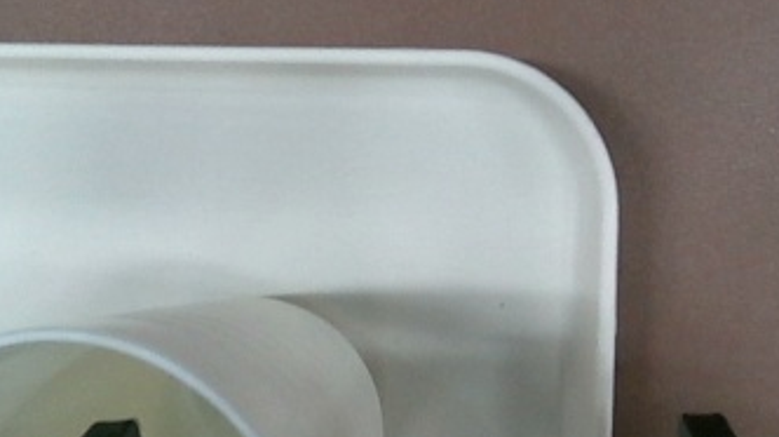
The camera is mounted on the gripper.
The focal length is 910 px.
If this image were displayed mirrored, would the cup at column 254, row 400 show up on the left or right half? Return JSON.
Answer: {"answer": "right"}
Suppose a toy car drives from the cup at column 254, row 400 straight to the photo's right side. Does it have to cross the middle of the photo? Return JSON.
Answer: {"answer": "yes"}
